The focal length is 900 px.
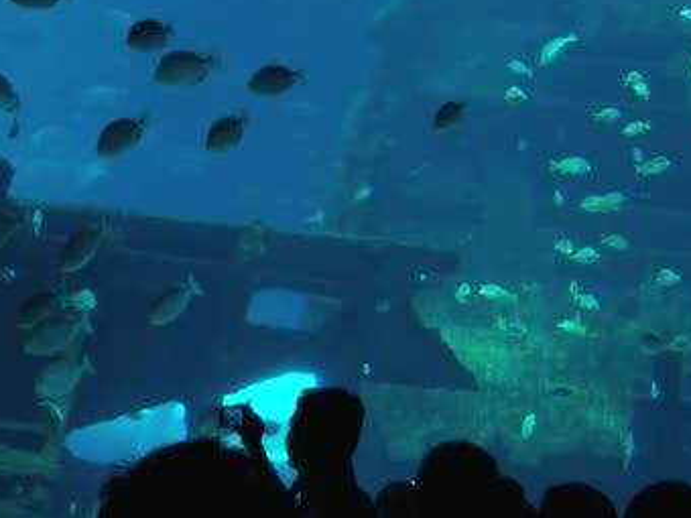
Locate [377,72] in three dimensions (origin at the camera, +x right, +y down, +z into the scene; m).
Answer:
(0.87, -5.32, 25.88)

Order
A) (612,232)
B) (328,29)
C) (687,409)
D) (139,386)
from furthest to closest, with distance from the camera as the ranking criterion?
(328,29), (612,232), (687,409), (139,386)

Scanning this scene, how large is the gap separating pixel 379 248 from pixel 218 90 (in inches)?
1392

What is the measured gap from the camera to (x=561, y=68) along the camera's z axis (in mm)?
22791

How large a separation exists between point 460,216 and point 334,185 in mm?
3084

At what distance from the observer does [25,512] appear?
8592mm

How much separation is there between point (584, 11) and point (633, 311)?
31.5 feet

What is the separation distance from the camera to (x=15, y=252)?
10.5 meters

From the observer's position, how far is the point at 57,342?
7.88 meters

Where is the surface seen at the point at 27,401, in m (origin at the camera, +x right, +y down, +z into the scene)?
(-3.78, 1.69, 10.39)

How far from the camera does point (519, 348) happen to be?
610 inches

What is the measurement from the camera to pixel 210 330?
1251cm

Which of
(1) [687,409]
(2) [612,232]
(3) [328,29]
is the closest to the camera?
(1) [687,409]

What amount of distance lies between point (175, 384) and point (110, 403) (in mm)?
924

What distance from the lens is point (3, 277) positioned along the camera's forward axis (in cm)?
1016

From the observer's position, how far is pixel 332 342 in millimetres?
13606

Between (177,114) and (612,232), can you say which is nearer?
(612,232)

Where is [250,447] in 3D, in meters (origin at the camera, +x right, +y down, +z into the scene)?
(-0.29, 0.59, 2.77)

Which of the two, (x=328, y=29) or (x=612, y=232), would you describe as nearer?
(x=612, y=232)

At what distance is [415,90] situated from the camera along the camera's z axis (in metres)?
24.0

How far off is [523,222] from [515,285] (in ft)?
6.21

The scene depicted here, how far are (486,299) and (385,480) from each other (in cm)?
401

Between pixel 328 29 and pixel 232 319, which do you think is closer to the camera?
pixel 232 319
